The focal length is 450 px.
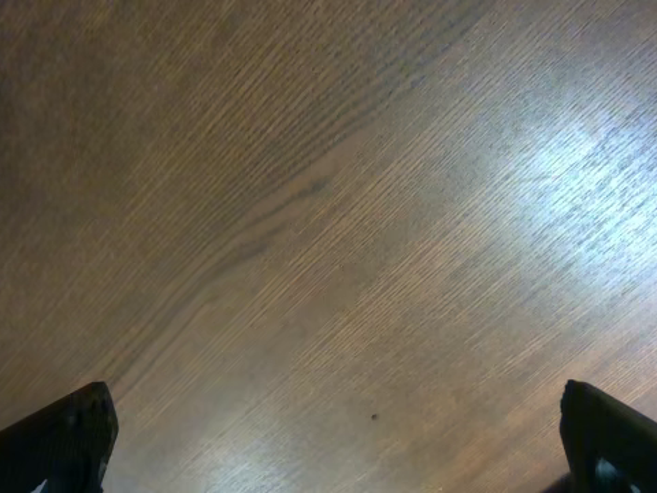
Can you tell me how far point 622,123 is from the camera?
9.91 inches

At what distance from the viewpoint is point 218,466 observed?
1.071 ft

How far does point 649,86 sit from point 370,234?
0.176m

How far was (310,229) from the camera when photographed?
0.262 meters

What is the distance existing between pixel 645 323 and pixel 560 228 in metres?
0.107

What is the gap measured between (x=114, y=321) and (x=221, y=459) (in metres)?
0.131

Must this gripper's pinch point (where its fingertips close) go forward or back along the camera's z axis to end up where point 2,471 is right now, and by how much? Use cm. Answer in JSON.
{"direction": "back", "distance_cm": 2.8}

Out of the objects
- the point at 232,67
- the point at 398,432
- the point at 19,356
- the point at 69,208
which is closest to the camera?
the point at 232,67

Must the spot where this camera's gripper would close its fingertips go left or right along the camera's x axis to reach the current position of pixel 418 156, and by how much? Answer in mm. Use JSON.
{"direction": "right", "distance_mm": 51}

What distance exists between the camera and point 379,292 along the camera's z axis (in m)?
0.281

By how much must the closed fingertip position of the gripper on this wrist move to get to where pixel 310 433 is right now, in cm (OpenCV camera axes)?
(-1.3, 10.1, 22.6)

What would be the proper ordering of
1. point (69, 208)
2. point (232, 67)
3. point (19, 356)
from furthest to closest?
1. point (19, 356)
2. point (69, 208)
3. point (232, 67)

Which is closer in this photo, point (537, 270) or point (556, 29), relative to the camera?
point (556, 29)

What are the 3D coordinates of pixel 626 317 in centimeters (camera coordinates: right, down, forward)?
(20.5, 4.8, 30.3)

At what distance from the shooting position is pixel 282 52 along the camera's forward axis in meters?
0.225

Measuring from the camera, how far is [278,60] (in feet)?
0.742

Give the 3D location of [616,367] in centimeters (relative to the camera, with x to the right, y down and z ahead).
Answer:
(20.9, 8.8, 32.0)

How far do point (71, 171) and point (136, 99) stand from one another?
5.5 centimetres

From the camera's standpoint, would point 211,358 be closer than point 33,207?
No

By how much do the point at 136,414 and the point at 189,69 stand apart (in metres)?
0.228

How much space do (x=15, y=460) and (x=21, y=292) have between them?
0.236 meters

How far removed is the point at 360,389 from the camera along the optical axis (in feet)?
1.015

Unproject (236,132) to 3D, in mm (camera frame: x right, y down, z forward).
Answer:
(-50, -61, 238)

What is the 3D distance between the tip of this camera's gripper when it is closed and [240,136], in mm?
178

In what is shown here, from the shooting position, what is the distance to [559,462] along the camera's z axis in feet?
1.155

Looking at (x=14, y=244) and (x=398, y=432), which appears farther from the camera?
(x=398, y=432)

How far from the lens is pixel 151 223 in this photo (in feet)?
0.831
